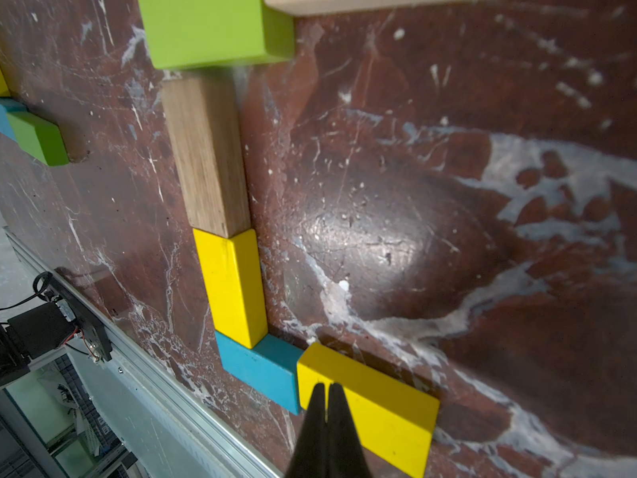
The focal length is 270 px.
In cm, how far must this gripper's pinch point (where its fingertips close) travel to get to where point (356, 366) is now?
3.0

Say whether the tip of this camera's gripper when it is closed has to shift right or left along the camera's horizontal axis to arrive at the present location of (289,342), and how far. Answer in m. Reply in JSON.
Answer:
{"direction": "left", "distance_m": 0.019}

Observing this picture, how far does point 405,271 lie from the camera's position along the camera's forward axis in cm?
9.5

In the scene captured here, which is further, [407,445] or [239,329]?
[239,329]

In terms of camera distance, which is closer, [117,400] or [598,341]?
[598,341]

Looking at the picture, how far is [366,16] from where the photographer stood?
74 mm

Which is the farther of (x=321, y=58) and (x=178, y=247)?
(x=178, y=247)

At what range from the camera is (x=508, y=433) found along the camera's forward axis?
9.4 centimetres

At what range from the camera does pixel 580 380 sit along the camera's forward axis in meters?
0.076

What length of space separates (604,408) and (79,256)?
0.443 meters

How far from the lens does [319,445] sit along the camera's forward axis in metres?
0.066

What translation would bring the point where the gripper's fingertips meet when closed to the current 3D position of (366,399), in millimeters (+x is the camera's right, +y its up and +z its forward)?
(16, -10, 13)

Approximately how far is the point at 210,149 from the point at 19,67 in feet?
0.819

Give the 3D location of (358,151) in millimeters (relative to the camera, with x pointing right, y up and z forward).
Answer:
(13, 27, 89)

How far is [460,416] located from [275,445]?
160mm

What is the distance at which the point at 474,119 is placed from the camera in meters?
0.069

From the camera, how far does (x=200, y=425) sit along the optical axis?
294 mm

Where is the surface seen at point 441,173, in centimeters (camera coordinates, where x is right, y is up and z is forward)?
(3.6, 1.8, 7.8)

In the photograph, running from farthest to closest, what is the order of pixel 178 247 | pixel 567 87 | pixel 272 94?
pixel 178 247 > pixel 272 94 > pixel 567 87

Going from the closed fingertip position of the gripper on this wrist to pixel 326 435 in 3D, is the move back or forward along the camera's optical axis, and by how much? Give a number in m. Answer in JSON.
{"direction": "back", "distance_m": 0.025}

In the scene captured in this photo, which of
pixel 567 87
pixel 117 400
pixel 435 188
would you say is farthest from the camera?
pixel 117 400

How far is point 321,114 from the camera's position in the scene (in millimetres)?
92

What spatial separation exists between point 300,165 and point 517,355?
9.5 cm

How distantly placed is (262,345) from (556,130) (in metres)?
0.146

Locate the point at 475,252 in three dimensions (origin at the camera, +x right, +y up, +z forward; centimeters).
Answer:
(4.8, -0.4, 8.0)

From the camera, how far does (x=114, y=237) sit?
0.239m

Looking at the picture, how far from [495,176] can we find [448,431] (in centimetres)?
9.8
